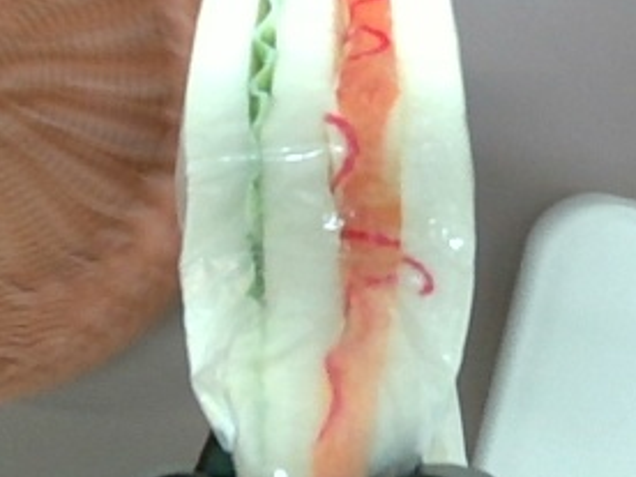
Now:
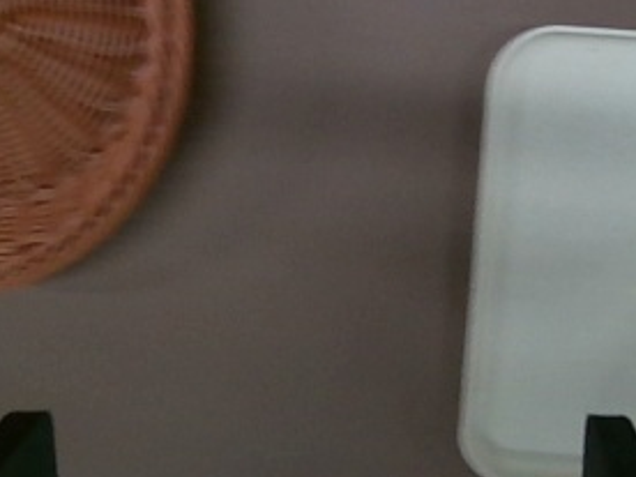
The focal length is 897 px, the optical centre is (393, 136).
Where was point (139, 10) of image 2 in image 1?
[169, 114]
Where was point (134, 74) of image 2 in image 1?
[152, 184]
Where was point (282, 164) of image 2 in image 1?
hidden
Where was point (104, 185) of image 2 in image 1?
[100, 305]
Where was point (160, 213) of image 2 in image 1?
[146, 333]
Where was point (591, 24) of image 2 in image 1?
out of view
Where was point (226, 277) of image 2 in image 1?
hidden
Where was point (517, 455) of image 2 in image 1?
out of view
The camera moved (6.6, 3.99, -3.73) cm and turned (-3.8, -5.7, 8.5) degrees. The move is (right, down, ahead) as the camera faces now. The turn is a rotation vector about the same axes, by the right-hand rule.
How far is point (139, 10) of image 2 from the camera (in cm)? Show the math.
Same point in image 1: (169, 114)
Lens distortion: small
Corrected for the turn = (169, 114) rotated by (3.8, 5.7, -8.5) degrees = (256, 82)
Parallax in x = 256 − 139 = 117 px
Pixels from centre = 256 − 393 = -137 px
Depth = (focal length × move right − pixels from centre × move ahead) ÷ parallax = (897 × 6.6 − (-137) × (-3.73)) ÷ 117 = (5920.2 − 511.01) ÷ 117 = 5409.19 ÷ 117 = 46.2 cm
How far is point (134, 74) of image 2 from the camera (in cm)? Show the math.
Same point in image 1: (152, 184)
Lens distortion: small
Corrected for the turn = (152, 184) rotated by (3.8, 5.7, -8.5) degrees = (251, 152)
Parallax in x = 251 − 134 = 117 px
Pixels from centre = 251 − 393 = -142 px
Depth = (focal length × move right − pixels from centre × move ahead) ÷ parallax = (897 × 6.6 − (-142) × (-3.73)) ÷ 117 = (5920.2 − 529.66) ÷ 117 = 5390.54 ÷ 117 = 46.1 cm
